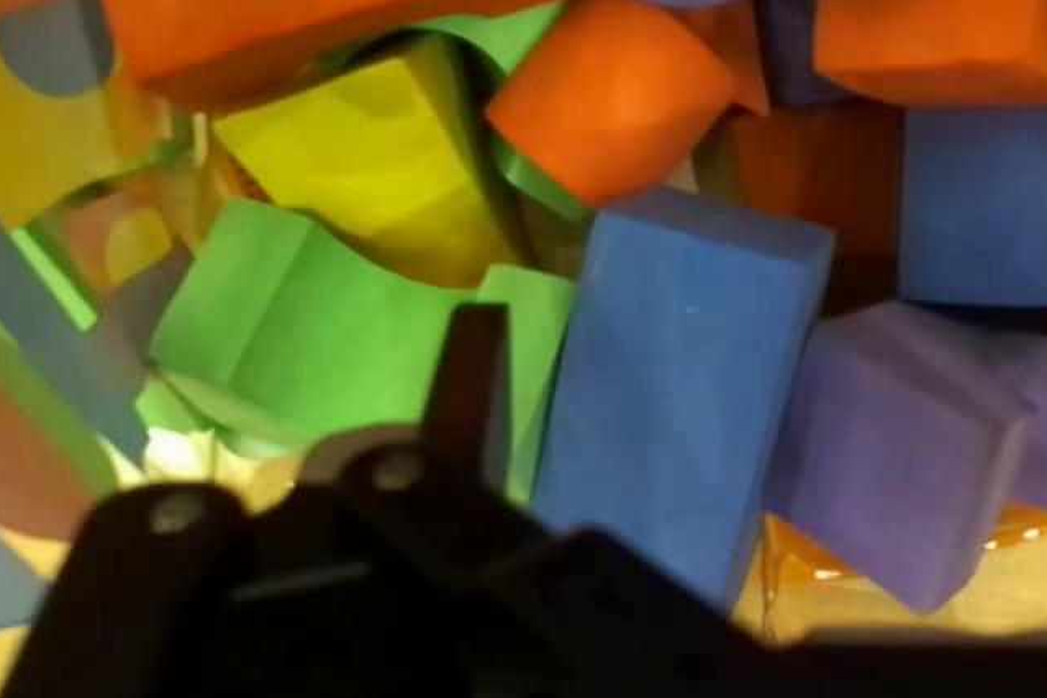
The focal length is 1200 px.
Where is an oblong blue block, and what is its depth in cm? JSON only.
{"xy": [687, 353], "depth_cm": 20.3}
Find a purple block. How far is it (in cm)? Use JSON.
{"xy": [890, 444], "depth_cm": 20.7}
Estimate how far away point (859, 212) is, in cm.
26.0
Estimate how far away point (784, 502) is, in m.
0.223
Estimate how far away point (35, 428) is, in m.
0.167
